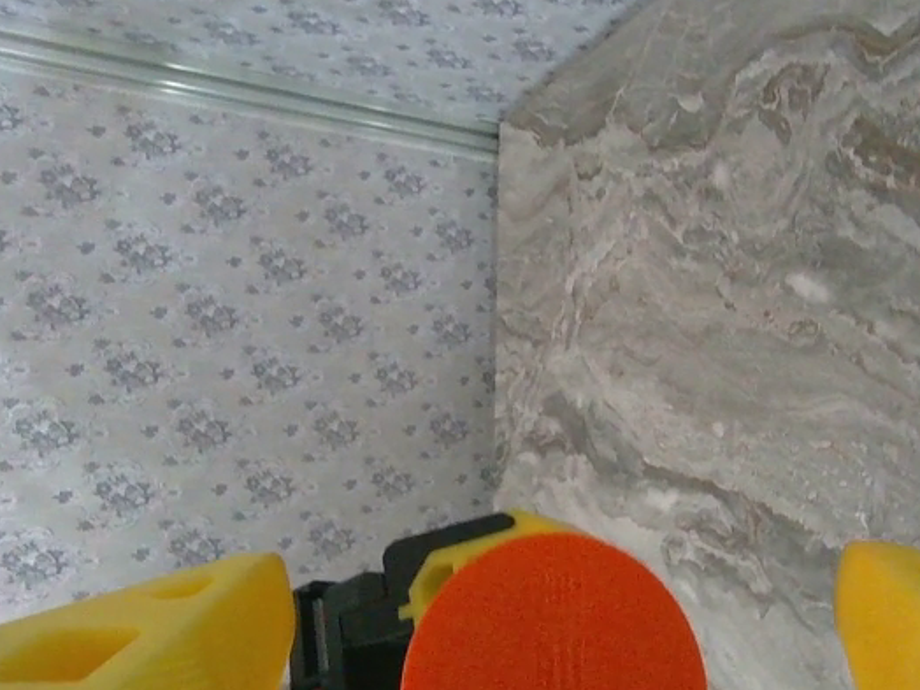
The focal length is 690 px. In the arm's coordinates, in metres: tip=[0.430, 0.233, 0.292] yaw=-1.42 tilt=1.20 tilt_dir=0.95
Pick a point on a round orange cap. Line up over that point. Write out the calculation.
Round orange cap: at (555, 641)
Spot straight below the gripper: right of the image
Offset right in the image: about -0.021 m
Offset up in the image: about -0.012 m
Image right, in the arm's axes = (cos(yaw), sin(yaw)) = (cos(-1.42), sin(-1.42)) = (0.150, -0.989)
Image up, in the arm's axes = (-sin(yaw), cos(yaw)) = (0.989, 0.150)
Move = offset right * image right + offset up * image up = -0.021 * (0.150, -0.989) + (-0.012) * (0.989, 0.150) = (-0.015, 0.019) m
New position = tip + move = (0.430, 0.233) + (-0.015, 0.019) = (0.415, 0.252) m
Length of the move = sqrt((-0.015)^2 + 0.019^2) = 0.024 m
Lined up before the move (within 0.02 m)? 0.024 >= 0.02, so no
